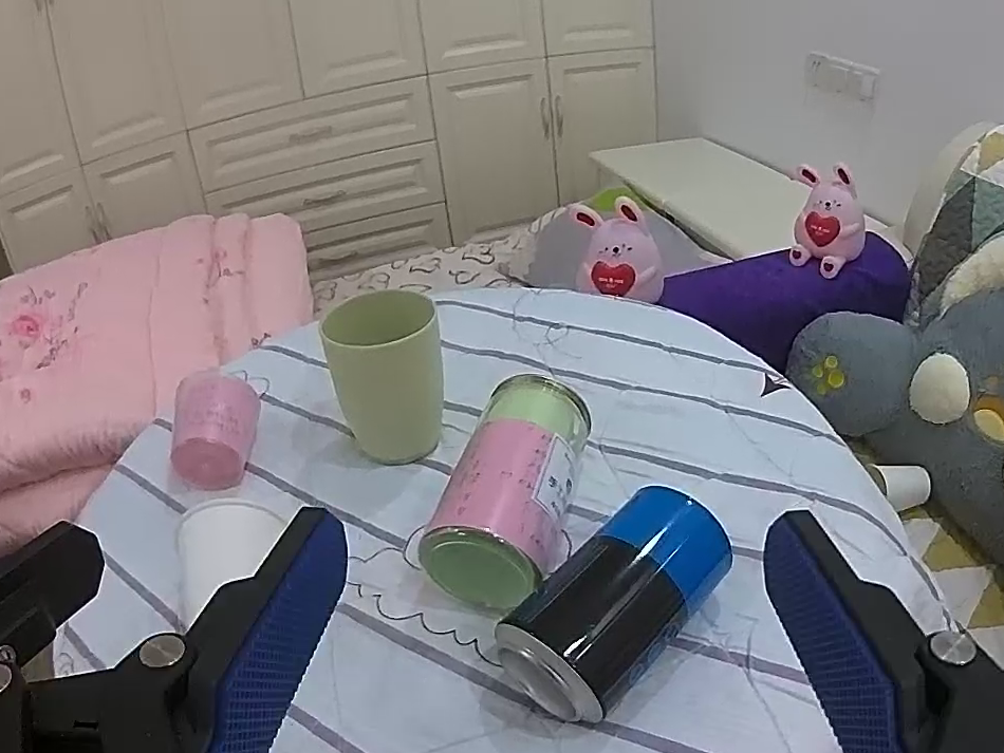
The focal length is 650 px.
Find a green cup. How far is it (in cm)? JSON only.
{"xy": [372, 357], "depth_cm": 38.7}
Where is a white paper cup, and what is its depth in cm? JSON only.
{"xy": [225, 539], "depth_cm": 30.2}
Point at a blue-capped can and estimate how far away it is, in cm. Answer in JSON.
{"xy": [601, 620], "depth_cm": 26.0}
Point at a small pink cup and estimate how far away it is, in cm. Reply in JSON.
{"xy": [214, 438], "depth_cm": 40.4}
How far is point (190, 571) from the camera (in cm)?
29.3
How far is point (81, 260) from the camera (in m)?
1.30
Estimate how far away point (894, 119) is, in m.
1.19
